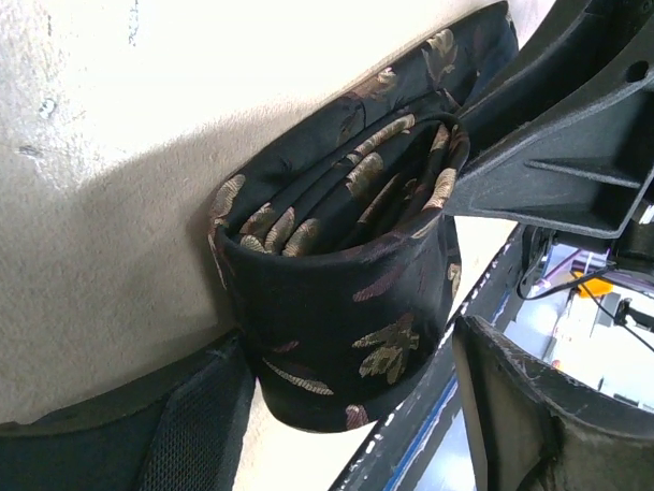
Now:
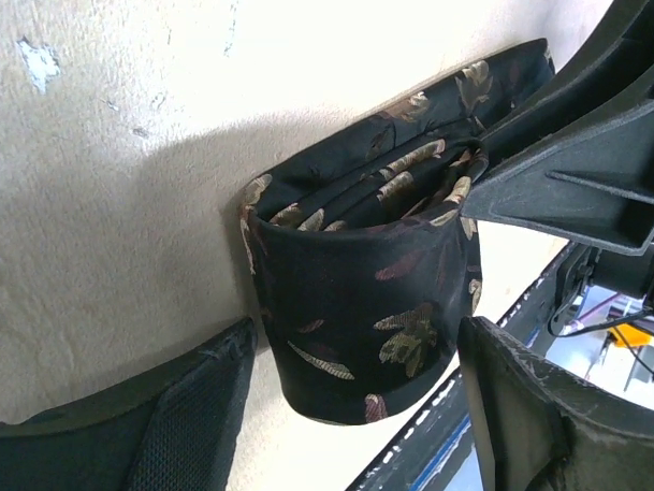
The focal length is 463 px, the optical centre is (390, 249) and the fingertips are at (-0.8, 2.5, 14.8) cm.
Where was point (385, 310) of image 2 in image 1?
[365, 327]
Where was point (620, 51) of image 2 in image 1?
[583, 26]
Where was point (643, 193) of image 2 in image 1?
[620, 177]
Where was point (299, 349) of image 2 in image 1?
[275, 367]
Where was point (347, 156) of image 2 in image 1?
[318, 143]
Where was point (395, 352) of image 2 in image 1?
[376, 365]
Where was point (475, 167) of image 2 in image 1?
[459, 153]
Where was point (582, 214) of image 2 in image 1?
[559, 200]
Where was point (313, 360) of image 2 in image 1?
[289, 377]
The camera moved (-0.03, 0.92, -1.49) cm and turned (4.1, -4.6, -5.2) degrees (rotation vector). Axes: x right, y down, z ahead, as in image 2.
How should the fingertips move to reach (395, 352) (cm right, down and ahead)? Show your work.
In image 1: (376, 365)
Lens distortion: small
Corrected for the turn = (376, 365) rotated by (-4.1, 4.6, 5.2) degrees = (401, 401)
Parallax in y = 401 - 352 = 49 px
Pixels from centre = 401 - 249 = 152 px
Depth = (focal length × move down - pixels from centre × move ahead) / parallax = (463 × 0.92 - 152 × (-1.49)) / 49 = (425.96 - (-226.48)) / 49 = 652.44 / 49 = 13.3 cm
Right of the camera = (x - centre x) × depth / focal length = (395 - 390) × 13.3 / 463 = 0.1 cm
Down from the camera = (y - centre y) × depth / focal length = (352 - 249) × 13.3 / 463 = 3.0 cm
From the fingertips = (right, down, depth) - fingertips = (0.1, 3.0, 13.3) - (-0.8, 2.5, 14.8) = (0.9, 0.5, -1.5) cm
Is that point where the fingertips would close? yes
